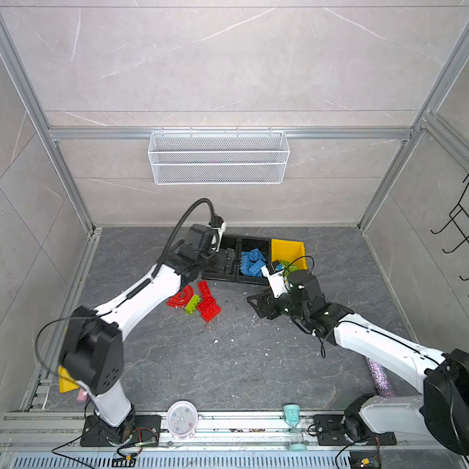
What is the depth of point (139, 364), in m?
0.866
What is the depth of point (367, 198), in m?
1.167
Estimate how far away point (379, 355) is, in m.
0.519
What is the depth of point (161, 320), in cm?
95.4
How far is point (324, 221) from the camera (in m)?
1.268
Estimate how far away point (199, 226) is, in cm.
67.1
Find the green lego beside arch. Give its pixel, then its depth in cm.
(194, 301), 97.1 cm
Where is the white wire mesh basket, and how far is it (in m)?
(192, 156), 0.919 m
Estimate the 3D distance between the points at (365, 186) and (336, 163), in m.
0.172
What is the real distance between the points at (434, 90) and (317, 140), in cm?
33.8
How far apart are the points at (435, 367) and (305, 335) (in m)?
0.495
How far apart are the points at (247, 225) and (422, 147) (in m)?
0.662
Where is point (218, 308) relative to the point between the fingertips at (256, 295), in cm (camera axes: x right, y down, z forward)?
-10.9, 6.4, 12.1
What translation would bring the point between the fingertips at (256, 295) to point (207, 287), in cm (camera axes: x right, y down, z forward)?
-14.9, -0.1, 17.3
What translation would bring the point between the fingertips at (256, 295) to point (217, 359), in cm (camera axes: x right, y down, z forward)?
-11.3, 19.9, 2.2
